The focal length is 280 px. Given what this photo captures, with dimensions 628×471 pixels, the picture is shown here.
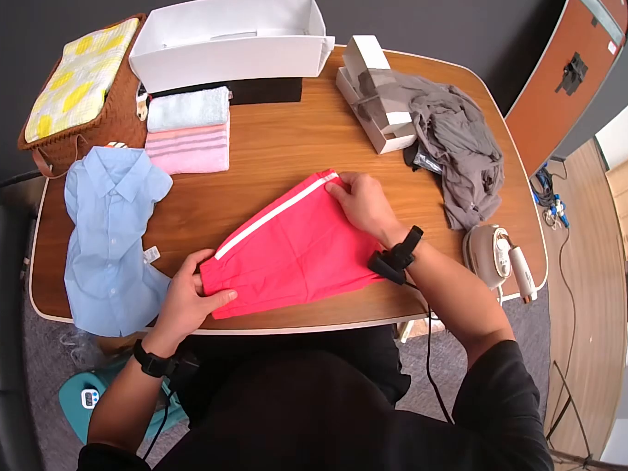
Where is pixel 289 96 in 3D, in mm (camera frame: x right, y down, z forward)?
(-46, -310, 575)

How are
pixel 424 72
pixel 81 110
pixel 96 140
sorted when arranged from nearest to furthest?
1. pixel 81 110
2. pixel 96 140
3. pixel 424 72

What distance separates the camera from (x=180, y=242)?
0.488 metres

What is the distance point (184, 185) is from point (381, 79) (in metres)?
0.459

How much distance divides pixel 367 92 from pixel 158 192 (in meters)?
0.465

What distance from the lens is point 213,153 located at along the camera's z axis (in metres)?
0.505

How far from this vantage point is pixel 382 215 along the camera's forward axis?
16.78 inches

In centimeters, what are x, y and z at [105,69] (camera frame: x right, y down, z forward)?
(-38.4, -32.2, 35.8)

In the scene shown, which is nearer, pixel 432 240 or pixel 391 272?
pixel 391 272

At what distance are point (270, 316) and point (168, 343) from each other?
17.7 centimetres

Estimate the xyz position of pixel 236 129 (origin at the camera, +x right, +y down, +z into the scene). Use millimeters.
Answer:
(-162, -229, 561)

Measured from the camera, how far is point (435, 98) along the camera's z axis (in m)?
0.539

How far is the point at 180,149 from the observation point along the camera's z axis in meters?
0.502

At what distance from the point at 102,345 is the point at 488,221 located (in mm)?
1334

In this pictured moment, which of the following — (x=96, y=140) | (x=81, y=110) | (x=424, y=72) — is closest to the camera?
(x=81, y=110)

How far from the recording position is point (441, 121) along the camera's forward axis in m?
0.538

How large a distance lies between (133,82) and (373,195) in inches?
19.86

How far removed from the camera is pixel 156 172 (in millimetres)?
453

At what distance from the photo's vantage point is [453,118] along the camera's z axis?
54.2 centimetres

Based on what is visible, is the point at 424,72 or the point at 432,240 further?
the point at 424,72

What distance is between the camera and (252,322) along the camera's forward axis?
1.482ft

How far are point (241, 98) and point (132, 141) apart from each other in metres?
0.254

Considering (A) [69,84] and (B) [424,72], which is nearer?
(A) [69,84]
